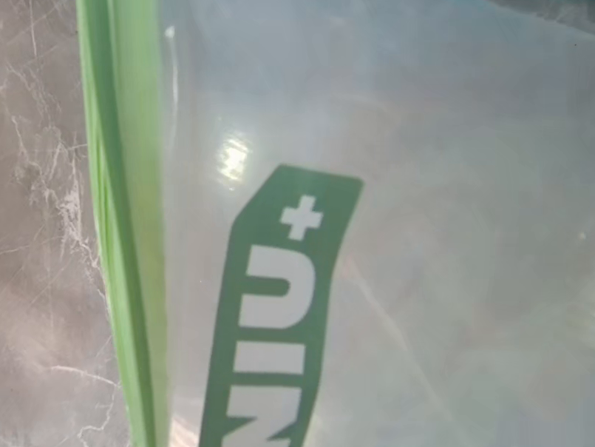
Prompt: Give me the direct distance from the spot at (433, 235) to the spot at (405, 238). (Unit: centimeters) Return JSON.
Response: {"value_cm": 1}

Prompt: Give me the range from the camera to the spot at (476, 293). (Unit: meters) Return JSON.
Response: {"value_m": 0.20}

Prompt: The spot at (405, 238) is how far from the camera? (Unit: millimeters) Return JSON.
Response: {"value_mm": 209}

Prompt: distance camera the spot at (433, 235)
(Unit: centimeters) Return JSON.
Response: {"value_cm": 21}

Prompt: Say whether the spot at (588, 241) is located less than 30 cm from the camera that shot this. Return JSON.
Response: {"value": true}

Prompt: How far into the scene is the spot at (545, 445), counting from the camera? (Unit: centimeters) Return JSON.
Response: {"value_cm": 19}

